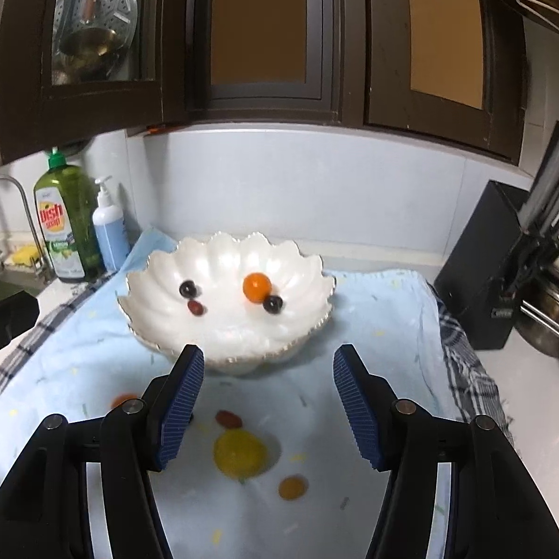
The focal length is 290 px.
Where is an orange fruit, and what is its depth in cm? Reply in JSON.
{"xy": [258, 286], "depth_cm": 41.4}
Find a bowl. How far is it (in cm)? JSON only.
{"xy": [237, 335], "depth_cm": 37.5}
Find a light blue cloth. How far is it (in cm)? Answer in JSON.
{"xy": [94, 360], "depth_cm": 32.1}
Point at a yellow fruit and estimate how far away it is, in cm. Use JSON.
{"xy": [239, 454], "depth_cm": 20.4}
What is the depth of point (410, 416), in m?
0.068
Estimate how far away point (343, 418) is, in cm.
26.9
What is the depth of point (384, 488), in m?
0.195
